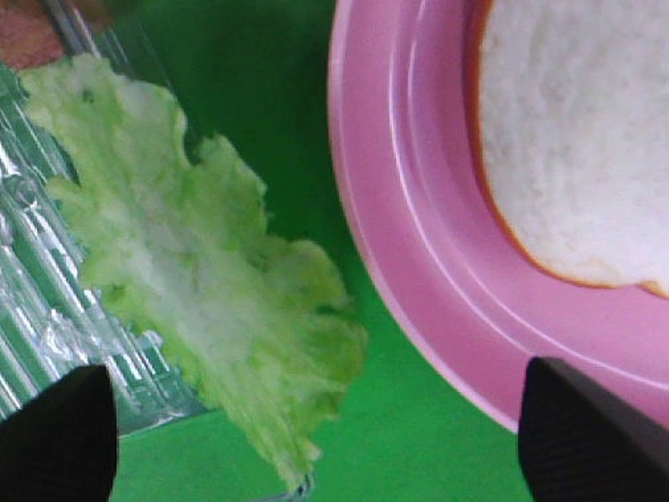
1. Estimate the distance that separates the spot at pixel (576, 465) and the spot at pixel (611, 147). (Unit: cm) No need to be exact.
They're about 8 cm apart.
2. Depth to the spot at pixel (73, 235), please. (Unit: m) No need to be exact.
It's about 0.20 m away.
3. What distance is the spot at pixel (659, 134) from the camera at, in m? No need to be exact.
0.15 m or so.
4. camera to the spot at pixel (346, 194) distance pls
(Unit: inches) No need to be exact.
That's 6 in.
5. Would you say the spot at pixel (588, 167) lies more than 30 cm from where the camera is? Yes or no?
no
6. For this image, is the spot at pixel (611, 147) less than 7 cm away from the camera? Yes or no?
no
